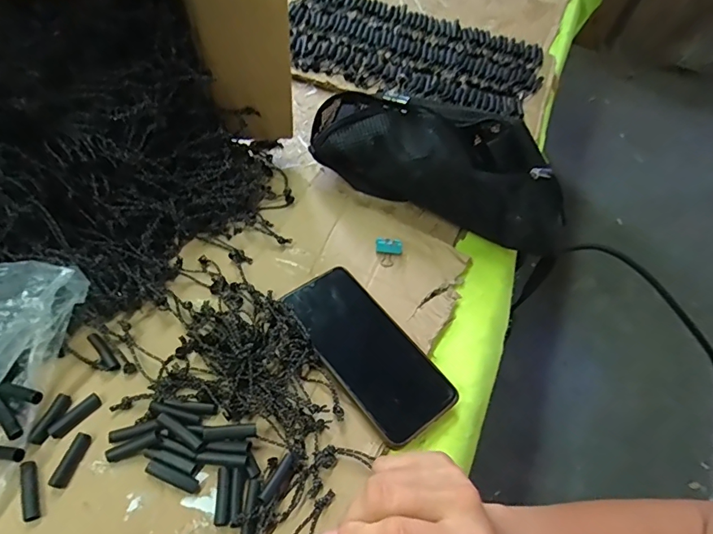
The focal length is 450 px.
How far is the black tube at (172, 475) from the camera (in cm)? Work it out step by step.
Edges: (146, 465), (200, 489)
Physical span across the view ≈ 4.1 cm
Span in pixels = √((200 − 146)² + (489 − 465)²) = 59 px
Depth = focal length × physical span ÷ span in pixels = 450 × 4.1 ÷ 59 = 31.3 cm
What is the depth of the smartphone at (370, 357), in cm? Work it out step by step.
Edges: (314, 278), (429, 425)
Physical span across the view ≈ 16.0 cm
Span in pixels = √((429 − 314)² + (425 − 278)²) = 187 px
Depth = focal length × physical span ÷ span in pixels = 450 × 16.0 ÷ 187 = 38.5 cm
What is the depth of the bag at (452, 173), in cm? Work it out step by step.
Edges: (314, 118), (565, 214)
Physical span across the view ≈ 27.8 cm
Span in pixels = √((565 − 314)² + (214 − 118)²) = 269 px
Depth = focal length × physical span ÷ span in pixels = 450 × 27.8 ÷ 269 = 46.5 cm
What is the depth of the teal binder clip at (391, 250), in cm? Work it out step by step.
Edges: (387, 237), (387, 267)
Physical span across the view ≈ 2.9 cm
Span in pixels = 267 − 237 = 30 px
Depth = focal length × physical span ÷ span in pixels = 450 × 2.9 ÷ 30 = 43.5 cm
